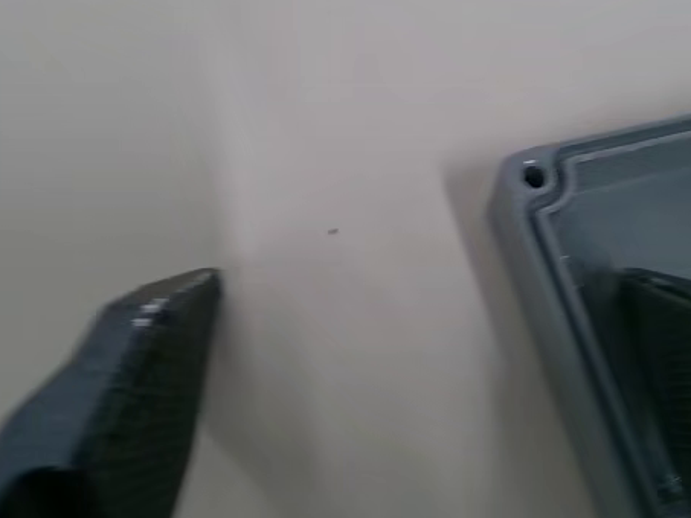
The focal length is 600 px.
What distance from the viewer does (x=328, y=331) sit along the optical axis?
102 millimetres

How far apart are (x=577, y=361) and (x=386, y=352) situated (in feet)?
0.100

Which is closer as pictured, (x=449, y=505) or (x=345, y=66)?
(x=449, y=505)

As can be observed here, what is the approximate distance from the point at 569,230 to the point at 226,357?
64 millimetres

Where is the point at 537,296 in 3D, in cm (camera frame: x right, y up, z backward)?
(3.1, -0.6, -9.5)

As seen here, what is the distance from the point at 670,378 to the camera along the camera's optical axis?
0.259 feet

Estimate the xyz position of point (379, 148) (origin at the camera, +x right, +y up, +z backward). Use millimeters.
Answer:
(6, 21, -115)

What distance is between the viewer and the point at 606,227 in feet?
0.350

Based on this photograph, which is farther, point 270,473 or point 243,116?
point 243,116

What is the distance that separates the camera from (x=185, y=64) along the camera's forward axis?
0.121 metres

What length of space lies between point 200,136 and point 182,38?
0.024m

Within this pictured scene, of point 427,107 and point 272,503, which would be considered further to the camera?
point 427,107

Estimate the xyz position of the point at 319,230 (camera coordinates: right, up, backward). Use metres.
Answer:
(-0.005, 0.005, -0.109)

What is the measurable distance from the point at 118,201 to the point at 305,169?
3.5 cm

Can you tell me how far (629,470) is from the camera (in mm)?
83

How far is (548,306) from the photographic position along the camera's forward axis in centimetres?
9.3

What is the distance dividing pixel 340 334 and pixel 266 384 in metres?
0.015

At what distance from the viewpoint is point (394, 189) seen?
0.367 ft

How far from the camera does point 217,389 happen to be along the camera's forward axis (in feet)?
0.322

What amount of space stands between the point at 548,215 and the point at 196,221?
0.061 metres

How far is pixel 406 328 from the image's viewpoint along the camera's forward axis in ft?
0.338
